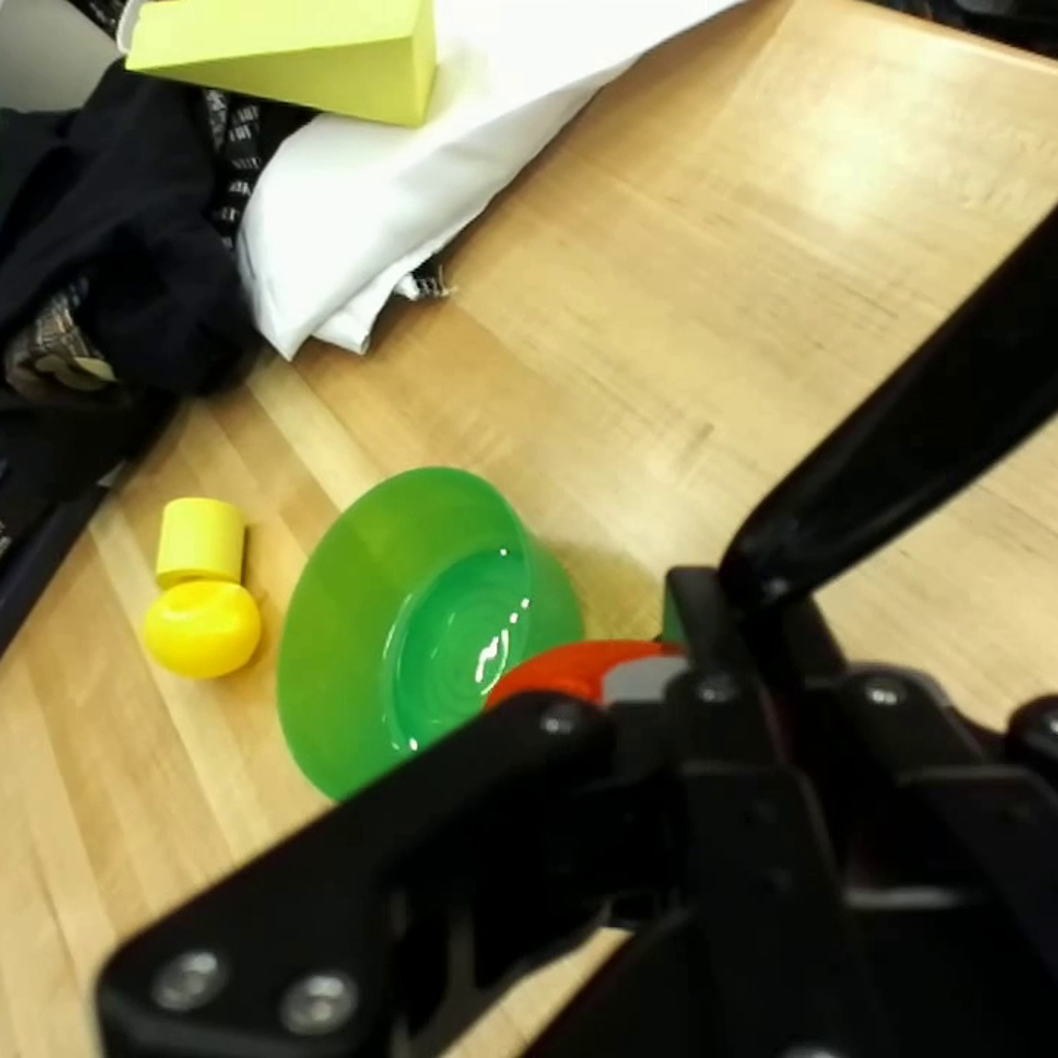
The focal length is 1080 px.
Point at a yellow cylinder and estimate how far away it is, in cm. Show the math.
Position in the image: (203, 541)
Edges: (157, 543), (244, 543)
Apparent span = 244 - 157 = 87 px
Physical span ~ 3.8 cm
Distance = focal length * physical span / apparent span = 1080 * 3.8 / 87 = 47.2 cm
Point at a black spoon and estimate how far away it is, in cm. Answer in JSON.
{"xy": [1017, 322], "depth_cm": 10.1}
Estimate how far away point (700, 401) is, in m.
0.383
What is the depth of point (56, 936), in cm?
51.4
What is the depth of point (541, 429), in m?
0.426
